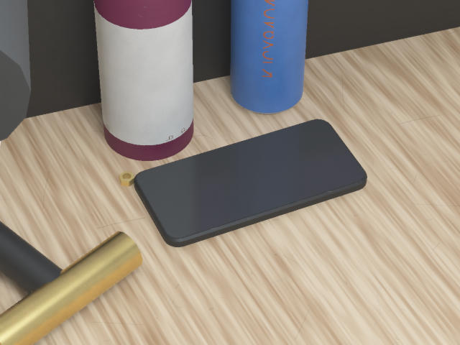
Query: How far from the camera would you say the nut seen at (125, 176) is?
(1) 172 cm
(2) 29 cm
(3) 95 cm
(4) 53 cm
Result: 3
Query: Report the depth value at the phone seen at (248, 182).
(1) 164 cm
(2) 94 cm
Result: 2
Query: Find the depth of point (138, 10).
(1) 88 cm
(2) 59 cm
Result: 1
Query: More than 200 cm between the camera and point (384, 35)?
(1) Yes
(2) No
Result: 2
